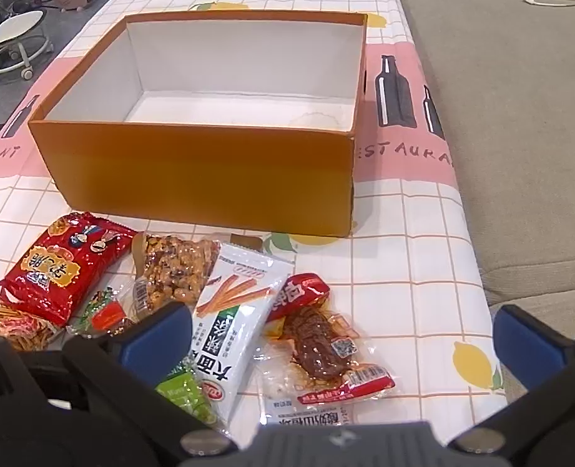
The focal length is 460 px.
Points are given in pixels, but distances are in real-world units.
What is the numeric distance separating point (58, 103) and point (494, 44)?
0.609 m

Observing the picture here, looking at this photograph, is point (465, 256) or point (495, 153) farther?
point (495, 153)

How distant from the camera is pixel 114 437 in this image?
58mm

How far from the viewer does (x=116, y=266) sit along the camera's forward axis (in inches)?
16.09

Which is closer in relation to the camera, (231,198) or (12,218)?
(231,198)

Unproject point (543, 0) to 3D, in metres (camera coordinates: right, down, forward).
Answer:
(0.502, -0.462, 0.747)

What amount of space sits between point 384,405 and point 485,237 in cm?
19.9

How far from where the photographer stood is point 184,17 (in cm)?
49.4

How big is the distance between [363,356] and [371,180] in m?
0.187

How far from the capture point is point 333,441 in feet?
0.188

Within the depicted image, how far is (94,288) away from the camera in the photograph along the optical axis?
1.283 ft

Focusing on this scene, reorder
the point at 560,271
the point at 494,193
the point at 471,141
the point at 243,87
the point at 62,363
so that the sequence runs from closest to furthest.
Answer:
1. the point at 62,363
2. the point at 560,271
3. the point at 494,193
4. the point at 471,141
5. the point at 243,87

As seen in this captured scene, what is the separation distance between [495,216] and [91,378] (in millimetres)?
429

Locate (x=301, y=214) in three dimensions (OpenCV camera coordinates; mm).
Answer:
(12, -16, 397)

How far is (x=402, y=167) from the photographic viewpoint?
46.0cm

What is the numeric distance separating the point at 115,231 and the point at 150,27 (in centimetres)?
26.1

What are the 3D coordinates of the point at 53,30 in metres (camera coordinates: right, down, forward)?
(-1.074, -0.865, 1.761)

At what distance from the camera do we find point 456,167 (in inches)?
18.80

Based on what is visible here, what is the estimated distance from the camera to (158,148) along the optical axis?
0.363 m

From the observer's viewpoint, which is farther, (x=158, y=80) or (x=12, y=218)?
(x=158, y=80)

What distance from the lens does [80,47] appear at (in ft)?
2.347

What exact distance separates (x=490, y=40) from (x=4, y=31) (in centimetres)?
165.7

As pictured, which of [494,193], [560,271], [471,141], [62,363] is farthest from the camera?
[471,141]
